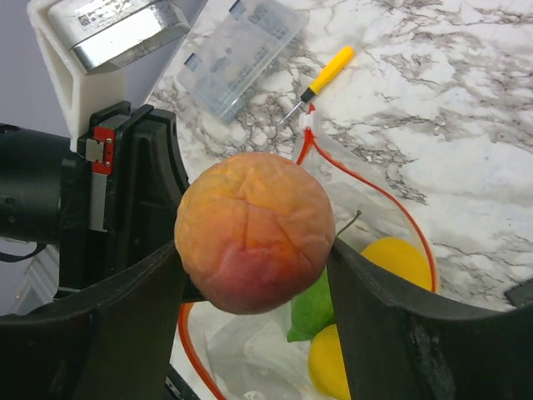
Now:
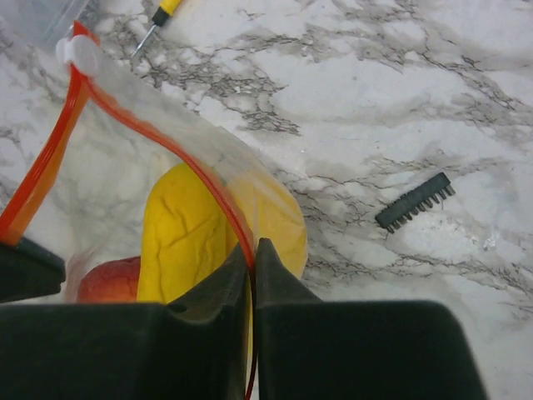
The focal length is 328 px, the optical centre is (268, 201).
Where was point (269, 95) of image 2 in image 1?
[399, 166]
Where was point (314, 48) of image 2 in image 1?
[446, 129]
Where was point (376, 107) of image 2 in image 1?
[509, 187]
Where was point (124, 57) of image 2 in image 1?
[271, 124]
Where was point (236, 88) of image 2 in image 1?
[368, 157]
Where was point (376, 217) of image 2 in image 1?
[505, 293]
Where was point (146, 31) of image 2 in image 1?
[294, 105]
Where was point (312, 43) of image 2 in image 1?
[445, 125]
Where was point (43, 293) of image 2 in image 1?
moved
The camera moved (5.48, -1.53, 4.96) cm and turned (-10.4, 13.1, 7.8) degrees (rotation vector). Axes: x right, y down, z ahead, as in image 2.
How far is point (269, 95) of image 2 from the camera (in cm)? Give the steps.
In image 1: (399, 166)
Lens distortion: small
Without the rotation = (399, 166) rotated by (10.4, -13.1, -7.8) degrees = (312, 96)
Disparity in x = 312 - 269 = 43 px
Pixels from centre = 312 - 268 = 44 px
Depth = (focal length × move right - pixels from centre × move ahead) / disparity = (328 × 5.48 - 44 × 4.96) / 43 = (1797.44 - 218.24) / 43 = 1579.2 / 43 = 36.7 cm
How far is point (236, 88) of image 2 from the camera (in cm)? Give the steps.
In image 1: (368, 157)
Lens distortion: small
Without the rotation = (368, 157) rotated by (10.4, -13.1, -7.8) degrees = (282, 89)
Disparity in x = 282 - 236 = 46 px
Pixels from centre = 282 - 268 = 14 px
Depth = (focal length × move right - pixels from centre × move ahead) / disparity = (328 × 5.48 - 14 × 4.96) / 46 = (1797.44 - 69.44) / 46 = 1728 / 46 = 37.6 cm
